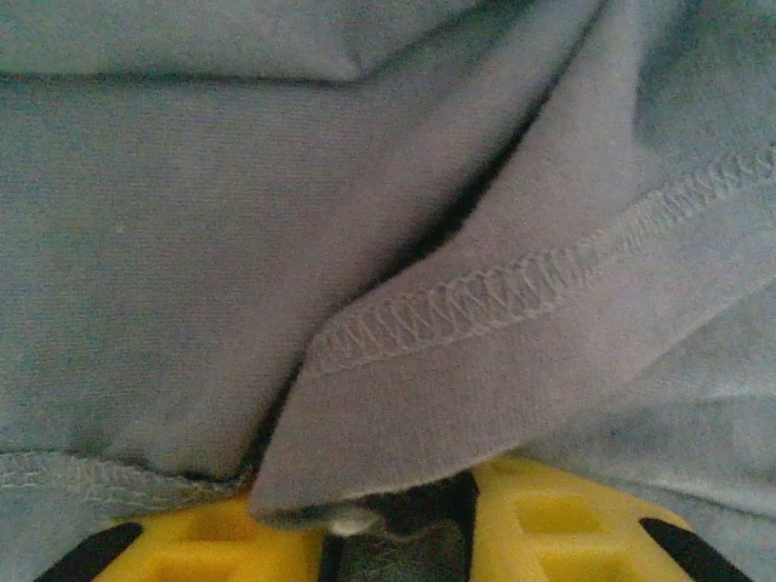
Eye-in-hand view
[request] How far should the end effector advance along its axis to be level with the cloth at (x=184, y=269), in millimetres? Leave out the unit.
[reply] 6
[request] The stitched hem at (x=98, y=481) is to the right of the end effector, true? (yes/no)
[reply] No.
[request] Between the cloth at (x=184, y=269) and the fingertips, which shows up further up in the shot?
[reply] The cloth at (x=184, y=269).
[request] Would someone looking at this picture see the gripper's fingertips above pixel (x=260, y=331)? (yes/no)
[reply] No.
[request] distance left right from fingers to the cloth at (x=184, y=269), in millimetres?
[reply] 36 left
